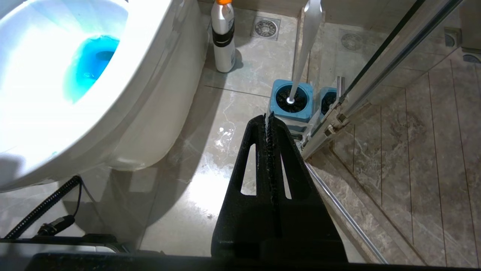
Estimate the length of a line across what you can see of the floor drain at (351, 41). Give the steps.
Physical span ≈ 7.7 cm
Edge pixels: (341, 41), (362, 41)
Span in pixels = 362 − 341 = 21 px
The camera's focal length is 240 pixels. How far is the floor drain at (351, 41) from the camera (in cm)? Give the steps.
Depth = focal length × physical span ÷ span in pixels = 240 × 7.7 ÷ 21 = 88.0 cm
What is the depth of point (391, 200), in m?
0.66
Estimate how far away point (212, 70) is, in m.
0.82
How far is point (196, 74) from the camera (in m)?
0.77
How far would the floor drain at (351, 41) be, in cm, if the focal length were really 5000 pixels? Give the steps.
Depth = focal length × physical span ÷ span in pixels = 5000 × 7.7 ÷ 21 = 1833.3 cm
